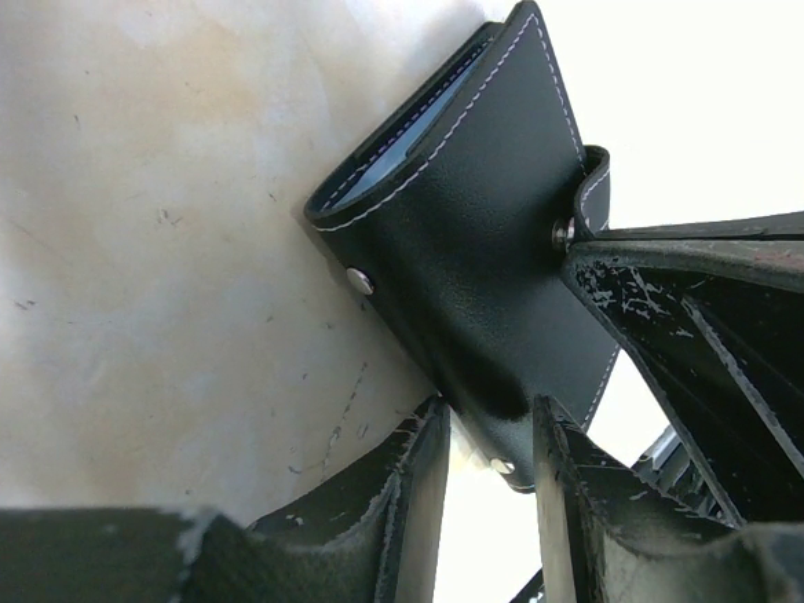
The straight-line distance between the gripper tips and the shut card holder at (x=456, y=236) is 47 millimetres.
